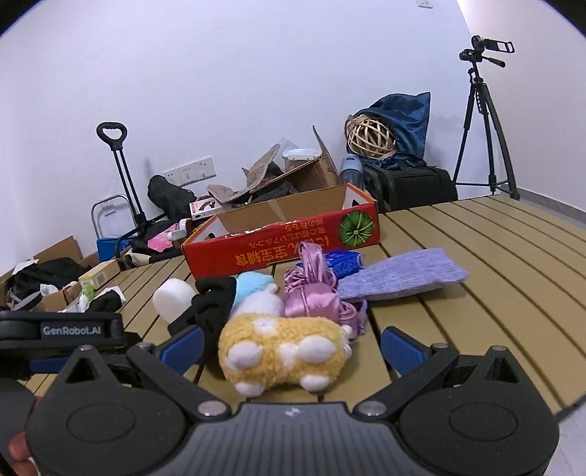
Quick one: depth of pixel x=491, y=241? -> 34.5 centimeters
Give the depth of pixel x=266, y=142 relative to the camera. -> 108.2 centimeters
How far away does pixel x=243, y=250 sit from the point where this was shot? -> 44.0 centimeters
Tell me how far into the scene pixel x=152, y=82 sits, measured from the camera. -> 95.1 centimeters
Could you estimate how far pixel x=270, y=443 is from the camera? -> 4.5 centimeters
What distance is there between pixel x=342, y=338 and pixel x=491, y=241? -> 32.7 centimeters
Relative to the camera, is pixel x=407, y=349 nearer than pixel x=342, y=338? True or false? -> True
